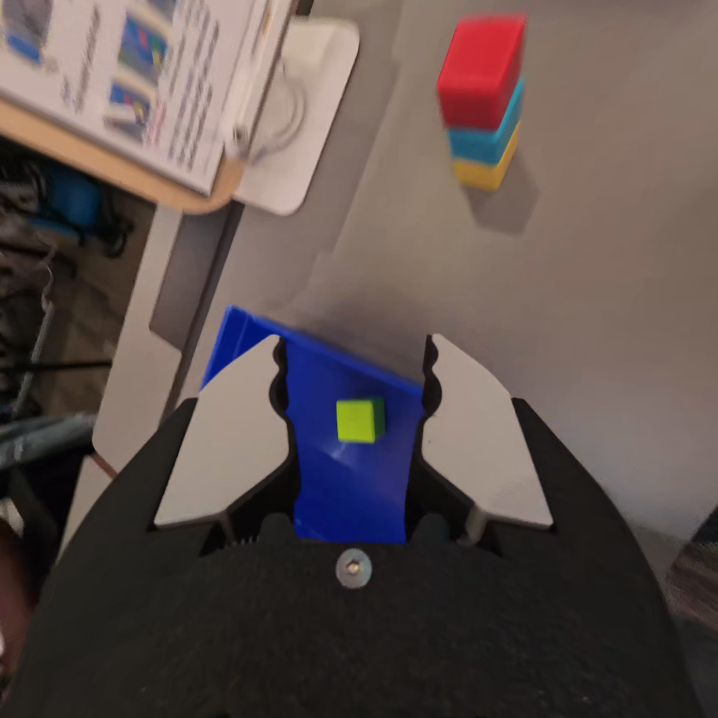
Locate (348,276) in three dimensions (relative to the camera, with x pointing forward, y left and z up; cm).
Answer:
(36.1, 1.2, 9.9)

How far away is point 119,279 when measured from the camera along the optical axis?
1681mm

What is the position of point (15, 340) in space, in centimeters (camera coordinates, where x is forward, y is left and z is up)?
(211.7, 241.4, 13.0)

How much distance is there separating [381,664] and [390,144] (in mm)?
411

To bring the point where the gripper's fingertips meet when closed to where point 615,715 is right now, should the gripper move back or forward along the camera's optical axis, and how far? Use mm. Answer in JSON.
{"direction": "back", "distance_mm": 107}

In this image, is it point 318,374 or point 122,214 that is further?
point 122,214

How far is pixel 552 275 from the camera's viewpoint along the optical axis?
0.28 meters

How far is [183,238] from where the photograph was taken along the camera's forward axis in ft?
1.54

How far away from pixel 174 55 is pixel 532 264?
0.34 metres

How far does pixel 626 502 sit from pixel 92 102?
1.713 ft

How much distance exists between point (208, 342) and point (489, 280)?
0.39 m

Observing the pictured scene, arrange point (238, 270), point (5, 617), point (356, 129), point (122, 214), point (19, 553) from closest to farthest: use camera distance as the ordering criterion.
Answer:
1. point (356, 129)
2. point (238, 270)
3. point (5, 617)
4. point (19, 553)
5. point (122, 214)

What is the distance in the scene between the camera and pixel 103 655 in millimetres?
41

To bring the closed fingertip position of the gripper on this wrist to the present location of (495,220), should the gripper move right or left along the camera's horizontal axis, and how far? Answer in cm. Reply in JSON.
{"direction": "right", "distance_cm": 13.6}

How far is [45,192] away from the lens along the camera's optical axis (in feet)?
4.78

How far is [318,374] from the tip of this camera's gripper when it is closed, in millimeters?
240

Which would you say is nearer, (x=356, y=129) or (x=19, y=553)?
(x=356, y=129)

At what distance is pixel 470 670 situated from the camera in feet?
0.13

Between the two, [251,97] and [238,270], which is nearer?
[251,97]

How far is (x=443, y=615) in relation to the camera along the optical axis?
0.144ft

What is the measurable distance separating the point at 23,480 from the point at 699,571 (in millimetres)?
1755

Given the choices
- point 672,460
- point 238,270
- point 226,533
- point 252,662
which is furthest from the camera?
point 238,270

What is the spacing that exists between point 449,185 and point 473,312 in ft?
0.45

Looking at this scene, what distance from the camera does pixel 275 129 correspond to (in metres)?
0.39

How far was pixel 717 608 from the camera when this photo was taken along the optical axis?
77.3 cm

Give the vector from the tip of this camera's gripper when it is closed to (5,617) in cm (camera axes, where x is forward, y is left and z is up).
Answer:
(49.5, 74.8, -55.7)

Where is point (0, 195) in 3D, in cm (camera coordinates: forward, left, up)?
(141.0, 167.8, 76.8)
